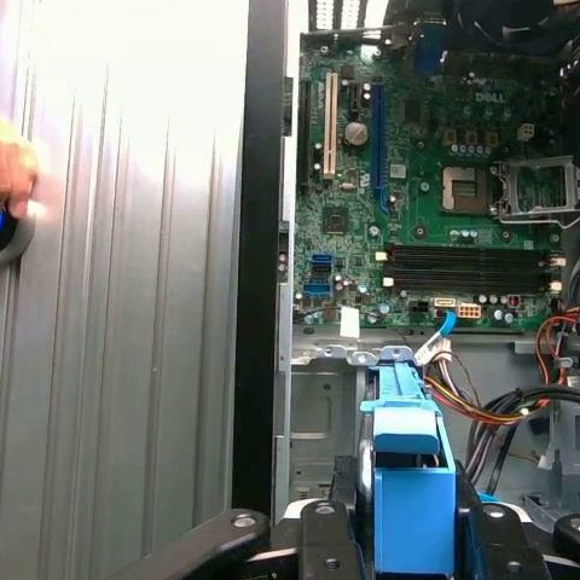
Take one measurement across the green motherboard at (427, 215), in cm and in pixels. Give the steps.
Physical span ≈ 21.6 cm
Opposite edges: (424, 326), (431, 77)
Apparent span = √((431 - 424)² + (326 - 77)²) = 249 px
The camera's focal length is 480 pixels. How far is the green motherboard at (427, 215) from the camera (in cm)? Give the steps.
Depth = focal length × physical span / apparent span = 480 × 21.6 / 249 = 41.6 cm
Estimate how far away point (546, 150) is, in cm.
41.5
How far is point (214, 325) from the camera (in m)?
0.404
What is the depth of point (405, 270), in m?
0.395
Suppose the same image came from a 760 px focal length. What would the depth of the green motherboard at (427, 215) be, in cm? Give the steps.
Depth = focal length × physical span / apparent span = 760 × 21.6 / 249 = 65.9 cm
